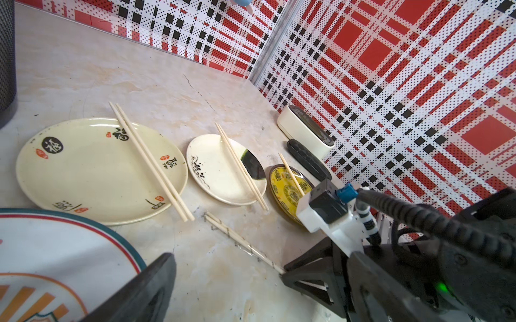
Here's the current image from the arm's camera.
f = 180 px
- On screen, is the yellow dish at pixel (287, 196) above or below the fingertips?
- In the shot, the yellow dish at pixel (287, 196) is above the fingertips.
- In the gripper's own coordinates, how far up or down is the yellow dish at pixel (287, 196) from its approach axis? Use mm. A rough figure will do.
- It's 146 mm down.
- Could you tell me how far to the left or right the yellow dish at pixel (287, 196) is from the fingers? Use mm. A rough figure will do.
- 56 mm right, approximately.
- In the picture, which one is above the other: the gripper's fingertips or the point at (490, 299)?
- In the picture, the gripper's fingertips are above the point at (490, 299).
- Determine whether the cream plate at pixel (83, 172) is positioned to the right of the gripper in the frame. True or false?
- false
